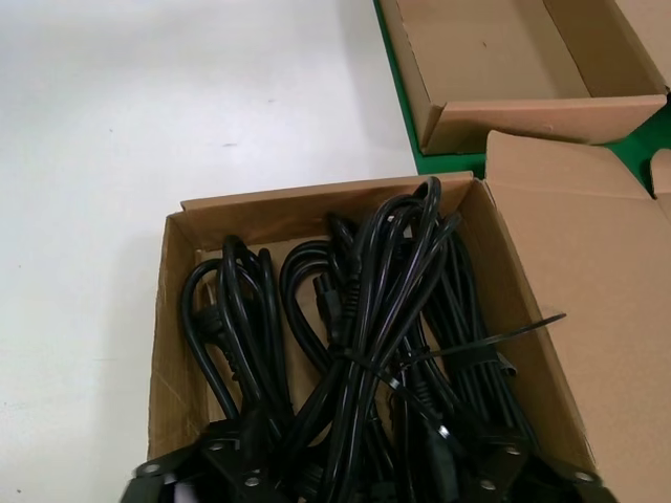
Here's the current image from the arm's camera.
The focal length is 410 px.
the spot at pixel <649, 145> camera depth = 34.6cm
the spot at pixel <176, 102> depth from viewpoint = 32.6cm
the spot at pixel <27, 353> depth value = 23.9cm
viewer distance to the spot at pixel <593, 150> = 31.8cm
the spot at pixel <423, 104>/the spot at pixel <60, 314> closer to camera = the spot at pixel <60, 314>
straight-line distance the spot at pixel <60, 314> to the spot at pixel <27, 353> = 2.7cm
